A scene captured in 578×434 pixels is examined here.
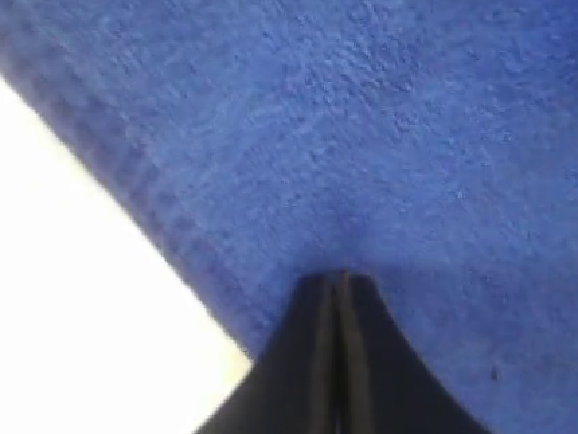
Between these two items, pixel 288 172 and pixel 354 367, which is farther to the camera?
pixel 288 172

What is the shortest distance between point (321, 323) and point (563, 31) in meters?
0.07

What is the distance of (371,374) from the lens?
8.5 centimetres

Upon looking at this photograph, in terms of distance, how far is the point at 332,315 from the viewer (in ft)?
0.33

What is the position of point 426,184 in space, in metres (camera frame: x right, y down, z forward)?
(0.026, -0.006, 0.123)

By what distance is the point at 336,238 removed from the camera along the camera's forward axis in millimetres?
125

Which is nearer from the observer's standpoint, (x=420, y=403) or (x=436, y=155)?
(x=420, y=403)

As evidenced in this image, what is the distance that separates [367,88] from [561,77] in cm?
3.7

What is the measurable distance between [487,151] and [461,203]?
11mm

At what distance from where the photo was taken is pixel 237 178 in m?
0.12

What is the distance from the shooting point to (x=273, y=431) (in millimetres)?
74

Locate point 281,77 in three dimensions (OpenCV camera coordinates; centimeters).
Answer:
(-0.1, -2.4, 11.2)

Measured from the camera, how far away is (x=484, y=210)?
12.7cm

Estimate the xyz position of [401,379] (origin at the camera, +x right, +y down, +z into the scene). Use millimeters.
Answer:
(14, 20, 84)

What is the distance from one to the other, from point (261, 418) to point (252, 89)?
0.06 meters

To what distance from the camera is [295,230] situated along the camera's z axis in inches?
4.84

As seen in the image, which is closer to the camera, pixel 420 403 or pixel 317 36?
pixel 420 403

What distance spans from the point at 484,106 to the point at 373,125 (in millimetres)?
21

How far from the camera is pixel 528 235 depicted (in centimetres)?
13.0

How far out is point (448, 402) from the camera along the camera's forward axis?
0.08 m
